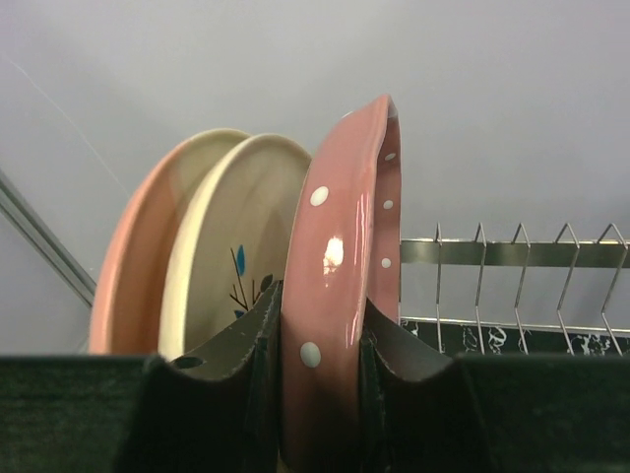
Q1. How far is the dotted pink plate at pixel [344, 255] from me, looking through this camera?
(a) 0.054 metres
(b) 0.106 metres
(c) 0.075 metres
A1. (b) 0.106 metres

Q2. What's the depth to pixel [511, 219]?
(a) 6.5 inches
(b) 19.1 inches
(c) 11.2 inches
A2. (b) 19.1 inches

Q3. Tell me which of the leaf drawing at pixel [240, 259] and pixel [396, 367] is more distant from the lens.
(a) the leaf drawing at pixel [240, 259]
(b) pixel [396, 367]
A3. (a) the leaf drawing at pixel [240, 259]

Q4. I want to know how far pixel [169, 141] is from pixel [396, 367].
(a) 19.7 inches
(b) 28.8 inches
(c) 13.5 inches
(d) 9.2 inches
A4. (a) 19.7 inches

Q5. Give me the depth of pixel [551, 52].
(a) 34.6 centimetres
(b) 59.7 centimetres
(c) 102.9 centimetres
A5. (a) 34.6 centimetres

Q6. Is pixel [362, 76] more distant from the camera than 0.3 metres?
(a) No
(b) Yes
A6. (b) Yes

